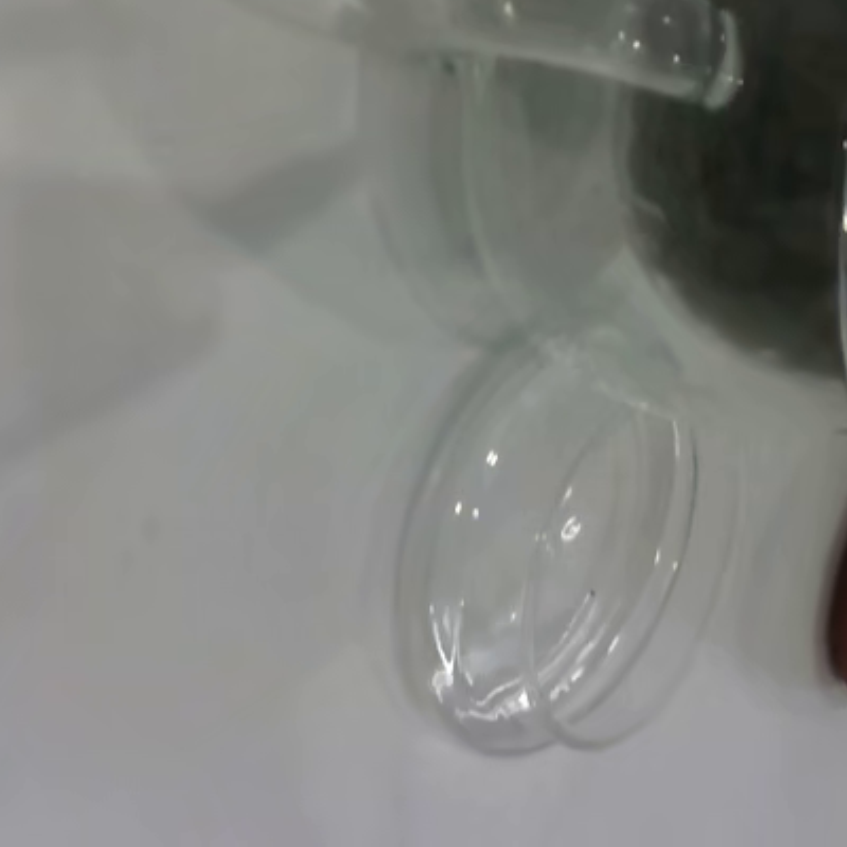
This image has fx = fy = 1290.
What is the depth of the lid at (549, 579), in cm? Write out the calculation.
Real span ≈ 8.0 cm
Edge pixels: (489, 750), (620, 381)
Apparent span = √((620 − 489)² + (750 − 381)²) = 392 px
Distance from the camera = focal length × real span / apparent span = 1290 × 8.0 / 392 = 26.3 cm
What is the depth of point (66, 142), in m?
0.16
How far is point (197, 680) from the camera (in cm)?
19.9
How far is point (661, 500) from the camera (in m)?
0.30
